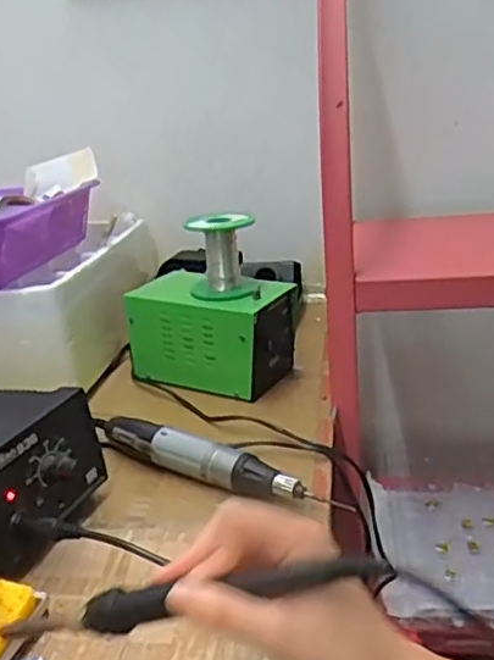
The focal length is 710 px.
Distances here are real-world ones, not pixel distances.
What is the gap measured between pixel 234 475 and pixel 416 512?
369 mm

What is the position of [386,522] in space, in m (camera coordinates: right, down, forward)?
(0.159, 0.220, 0.807)

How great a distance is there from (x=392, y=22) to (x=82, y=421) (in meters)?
0.555

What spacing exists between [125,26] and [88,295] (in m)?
0.327

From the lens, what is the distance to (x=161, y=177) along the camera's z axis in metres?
0.957

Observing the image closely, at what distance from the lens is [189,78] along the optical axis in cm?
82.1

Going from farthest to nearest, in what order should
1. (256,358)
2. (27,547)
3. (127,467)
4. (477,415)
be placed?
(477,415), (256,358), (127,467), (27,547)

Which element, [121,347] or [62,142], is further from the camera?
[62,142]

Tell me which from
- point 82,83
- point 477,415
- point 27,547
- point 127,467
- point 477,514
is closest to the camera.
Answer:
point 27,547

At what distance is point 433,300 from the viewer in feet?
2.035

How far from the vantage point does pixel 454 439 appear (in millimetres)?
1043

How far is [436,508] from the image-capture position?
832 millimetres

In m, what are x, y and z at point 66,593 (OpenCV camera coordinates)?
(-0.116, 0.169, 0.455)

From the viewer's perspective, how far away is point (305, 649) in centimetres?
30.5

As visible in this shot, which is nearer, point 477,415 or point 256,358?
point 256,358

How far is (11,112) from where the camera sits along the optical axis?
94.6 cm

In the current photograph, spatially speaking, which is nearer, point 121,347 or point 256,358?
point 256,358

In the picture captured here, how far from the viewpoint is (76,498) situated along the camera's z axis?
525 millimetres

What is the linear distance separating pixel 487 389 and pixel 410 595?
14.46 inches

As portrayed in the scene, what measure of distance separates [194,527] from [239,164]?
502mm

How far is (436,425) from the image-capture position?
1034 millimetres

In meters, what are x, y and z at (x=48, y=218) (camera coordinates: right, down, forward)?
(-0.209, -0.117, 0.751)

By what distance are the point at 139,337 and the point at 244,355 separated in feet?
0.409
